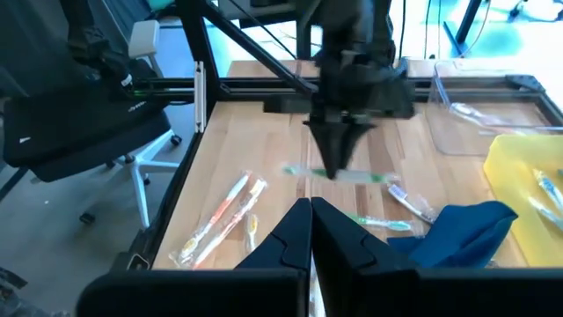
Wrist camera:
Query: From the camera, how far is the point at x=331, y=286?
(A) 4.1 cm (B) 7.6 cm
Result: B
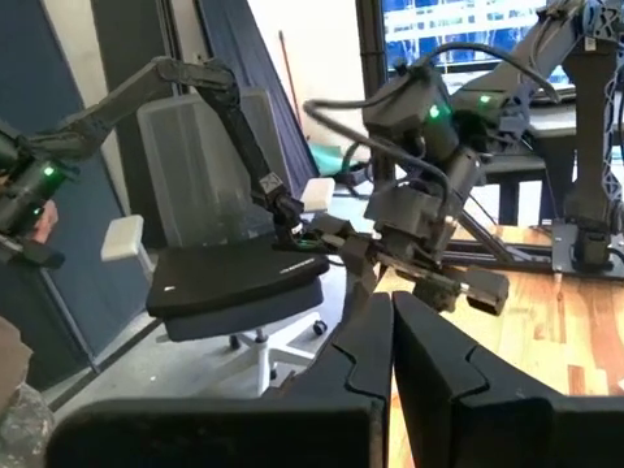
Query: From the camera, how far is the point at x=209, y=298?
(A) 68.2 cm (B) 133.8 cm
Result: B
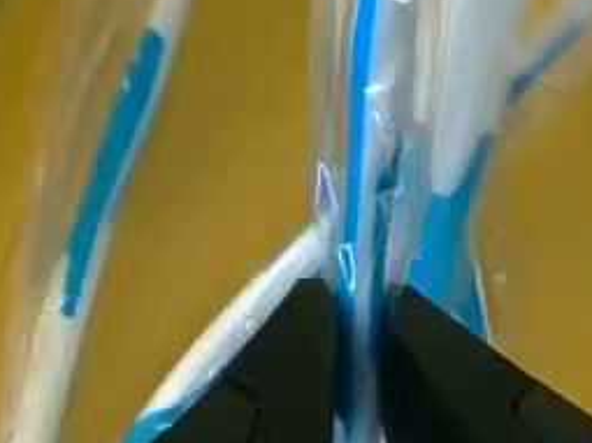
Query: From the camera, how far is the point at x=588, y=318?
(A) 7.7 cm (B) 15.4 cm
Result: B
